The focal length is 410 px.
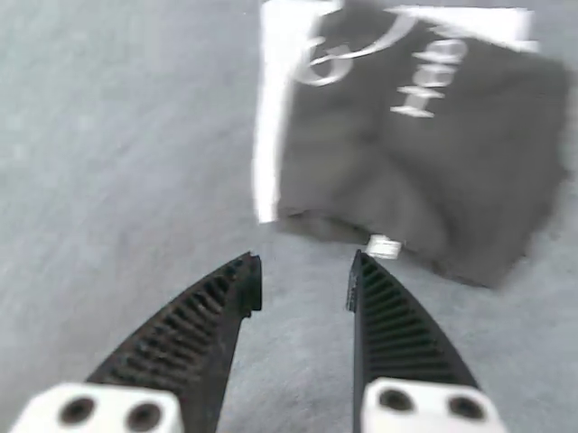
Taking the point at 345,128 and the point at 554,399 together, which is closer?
the point at 345,128

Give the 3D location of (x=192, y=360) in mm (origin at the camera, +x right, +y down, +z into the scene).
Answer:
(-20, 32, 89)

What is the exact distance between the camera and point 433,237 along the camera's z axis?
25.0 cm

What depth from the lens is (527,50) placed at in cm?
28.3

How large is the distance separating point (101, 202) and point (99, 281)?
0.178 feet

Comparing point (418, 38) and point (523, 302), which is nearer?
point (418, 38)

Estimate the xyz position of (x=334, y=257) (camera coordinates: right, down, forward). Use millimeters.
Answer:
(36, 32, 286)

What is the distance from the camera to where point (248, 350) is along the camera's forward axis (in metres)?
0.29

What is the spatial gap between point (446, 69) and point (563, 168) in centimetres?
9.6

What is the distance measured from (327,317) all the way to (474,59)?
19.2 cm

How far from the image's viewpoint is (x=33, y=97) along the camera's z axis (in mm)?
273

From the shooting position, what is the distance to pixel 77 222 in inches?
10.96

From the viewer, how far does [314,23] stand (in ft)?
0.84

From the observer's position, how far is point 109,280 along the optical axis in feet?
0.92

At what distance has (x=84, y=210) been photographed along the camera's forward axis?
27.8 centimetres

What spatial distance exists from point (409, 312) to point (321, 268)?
0.18 metres

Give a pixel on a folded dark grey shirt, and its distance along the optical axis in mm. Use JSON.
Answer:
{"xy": [424, 154], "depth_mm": 256}

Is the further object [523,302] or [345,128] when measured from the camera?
[523,302]
